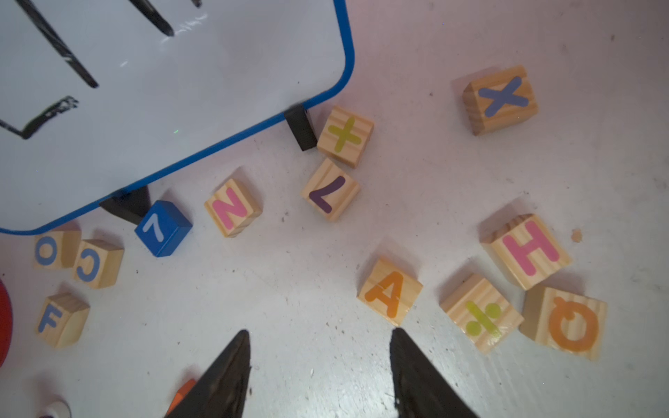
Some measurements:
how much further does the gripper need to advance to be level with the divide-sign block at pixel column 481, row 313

3.8 cm.

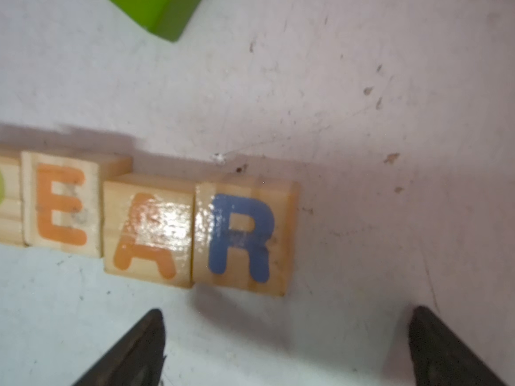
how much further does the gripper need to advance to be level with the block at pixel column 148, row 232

1.1 cm.

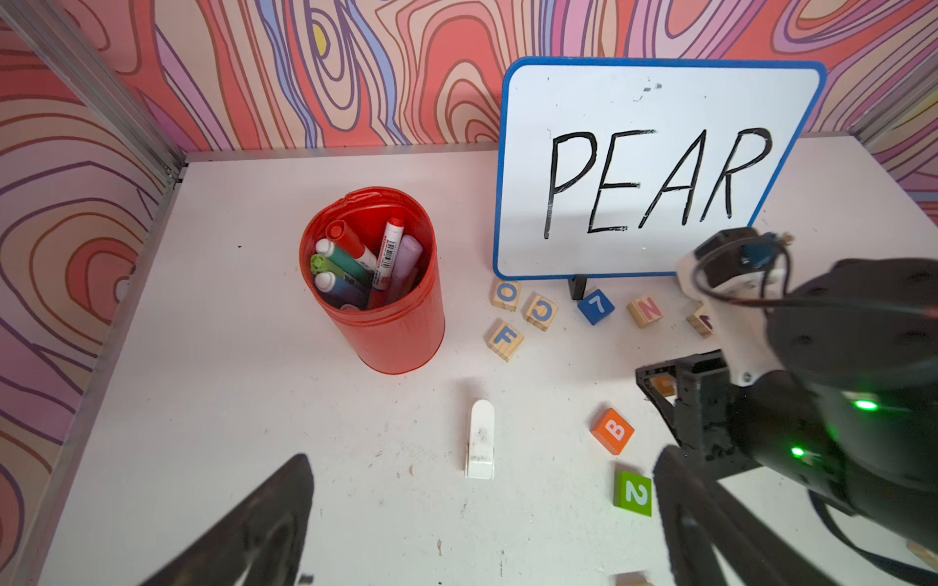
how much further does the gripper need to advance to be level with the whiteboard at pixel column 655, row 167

29.0 cm.

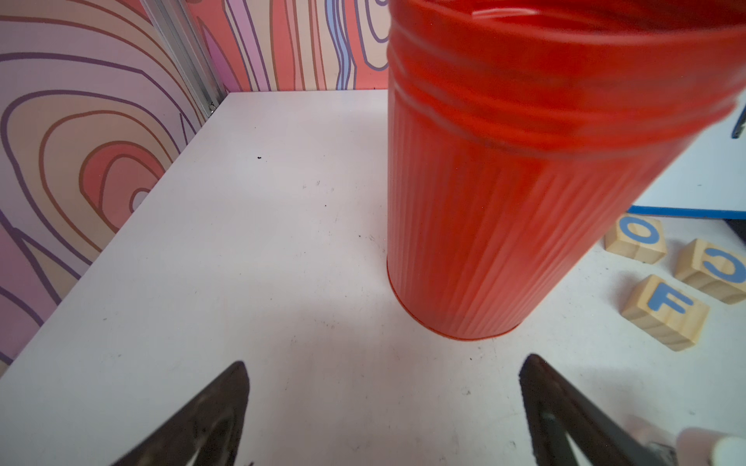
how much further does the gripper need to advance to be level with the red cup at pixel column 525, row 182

0.5 cm.

